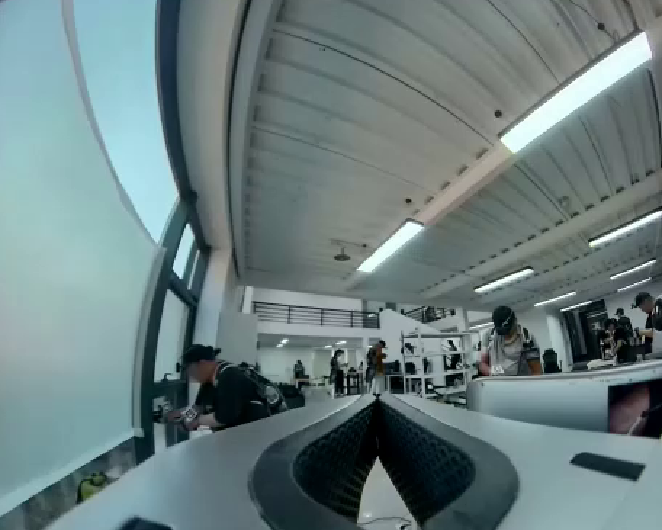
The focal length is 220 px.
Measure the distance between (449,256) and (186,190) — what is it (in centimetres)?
334.3

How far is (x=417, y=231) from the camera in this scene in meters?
1.990

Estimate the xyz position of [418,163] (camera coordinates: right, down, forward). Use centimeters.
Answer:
(71.4, -88.7, 170.3)

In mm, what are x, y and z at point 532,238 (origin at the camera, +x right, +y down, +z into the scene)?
(2877, -466, 2391)

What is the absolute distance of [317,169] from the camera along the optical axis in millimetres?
1888

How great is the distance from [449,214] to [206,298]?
2838 mm

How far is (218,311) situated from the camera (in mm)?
2290

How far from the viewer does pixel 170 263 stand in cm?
148.9

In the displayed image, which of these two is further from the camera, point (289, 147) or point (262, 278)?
point (262, 278)

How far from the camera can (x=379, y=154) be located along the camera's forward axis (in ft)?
5.546

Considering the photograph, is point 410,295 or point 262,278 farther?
point 410,295

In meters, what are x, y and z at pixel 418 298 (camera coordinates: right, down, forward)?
(1.837, 0.695, 4.327)

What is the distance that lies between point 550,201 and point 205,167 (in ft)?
11.126

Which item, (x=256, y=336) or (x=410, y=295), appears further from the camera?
(x=410, y=295)

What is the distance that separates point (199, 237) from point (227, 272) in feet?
1.624

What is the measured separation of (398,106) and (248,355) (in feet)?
8.590

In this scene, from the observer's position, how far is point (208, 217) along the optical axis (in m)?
2.077

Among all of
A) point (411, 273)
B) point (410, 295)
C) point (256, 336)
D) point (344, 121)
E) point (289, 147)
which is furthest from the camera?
point (410, 295)

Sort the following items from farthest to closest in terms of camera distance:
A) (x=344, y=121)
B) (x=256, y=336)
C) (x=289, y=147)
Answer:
1. (x=256, y=336)
2. (x=289, y=147)
3. (x=344, y=121)

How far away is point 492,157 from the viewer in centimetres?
140.8

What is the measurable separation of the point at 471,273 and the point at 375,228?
219.8 centimetres

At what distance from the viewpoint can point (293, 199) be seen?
88.95 inches

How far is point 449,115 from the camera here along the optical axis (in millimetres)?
1279
